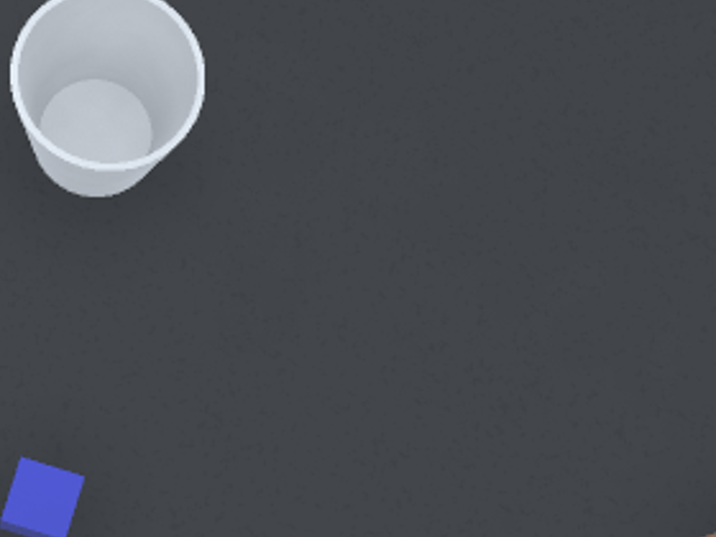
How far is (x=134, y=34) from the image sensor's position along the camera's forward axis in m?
0.989

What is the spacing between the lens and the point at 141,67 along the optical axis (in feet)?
3.315

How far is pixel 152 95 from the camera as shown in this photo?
40.16 inches

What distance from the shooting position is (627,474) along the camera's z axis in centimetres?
103.9

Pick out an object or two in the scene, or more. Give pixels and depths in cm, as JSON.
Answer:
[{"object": "cube", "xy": [42, 502], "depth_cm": 96.5}, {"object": "cup", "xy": [106, 85], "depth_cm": 103.4}]
